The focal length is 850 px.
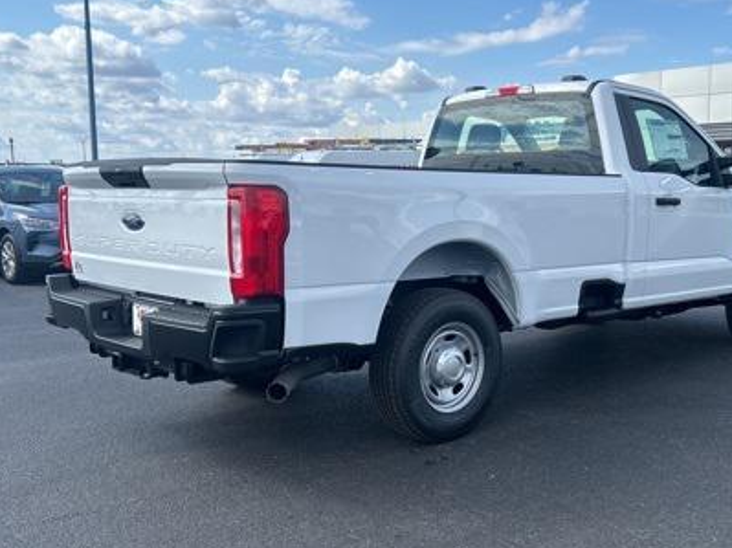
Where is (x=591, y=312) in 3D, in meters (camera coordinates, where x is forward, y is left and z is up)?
(5.47, -1.48, -0.25)

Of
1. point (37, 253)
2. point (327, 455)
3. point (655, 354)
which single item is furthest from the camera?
point (37, 253)

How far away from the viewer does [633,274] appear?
564cm

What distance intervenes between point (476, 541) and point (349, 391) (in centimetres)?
255

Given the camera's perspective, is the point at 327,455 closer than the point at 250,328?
No

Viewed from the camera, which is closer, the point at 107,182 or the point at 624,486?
the point at 624,486

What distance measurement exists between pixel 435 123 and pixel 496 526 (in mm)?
3966

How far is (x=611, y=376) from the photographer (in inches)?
244

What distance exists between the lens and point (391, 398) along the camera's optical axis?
4453mm

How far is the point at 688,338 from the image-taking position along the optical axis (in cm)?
758

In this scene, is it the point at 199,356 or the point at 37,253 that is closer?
the point at 199,356

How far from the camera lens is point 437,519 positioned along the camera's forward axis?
376cm

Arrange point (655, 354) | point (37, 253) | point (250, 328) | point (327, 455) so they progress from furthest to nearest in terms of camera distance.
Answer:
point (37, 253) → point (655, 354) → point (327, 455) → point (250, 328)

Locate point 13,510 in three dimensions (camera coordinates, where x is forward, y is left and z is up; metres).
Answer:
(4.11, 1.63, -1.11)

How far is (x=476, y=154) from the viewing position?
6.35 meters

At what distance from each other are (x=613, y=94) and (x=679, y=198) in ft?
2.96

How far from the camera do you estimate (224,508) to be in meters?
4.02

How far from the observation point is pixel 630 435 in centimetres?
480

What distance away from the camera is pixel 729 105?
3784cm

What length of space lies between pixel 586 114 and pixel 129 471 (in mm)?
3621

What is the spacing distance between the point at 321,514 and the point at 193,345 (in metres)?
0.96

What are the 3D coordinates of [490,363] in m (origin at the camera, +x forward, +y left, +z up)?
(4.87, -0.72, -0.52)

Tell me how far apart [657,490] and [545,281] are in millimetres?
1525
